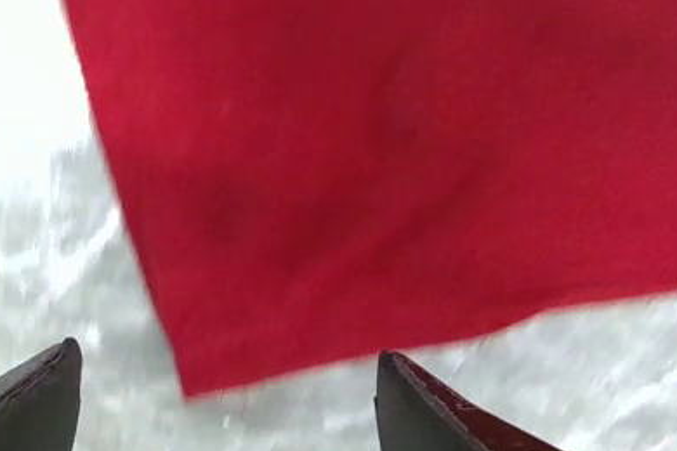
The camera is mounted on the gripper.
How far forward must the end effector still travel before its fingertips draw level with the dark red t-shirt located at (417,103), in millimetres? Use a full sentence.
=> To be level with the dark red t-shirt located at (417,103), the gripper must still advance 87 mm.
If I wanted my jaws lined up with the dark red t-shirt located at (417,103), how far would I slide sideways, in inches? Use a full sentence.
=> The lateral move that lines the hand up with the dark red t-shirt located at (417,103) is 2.1 in to the right.
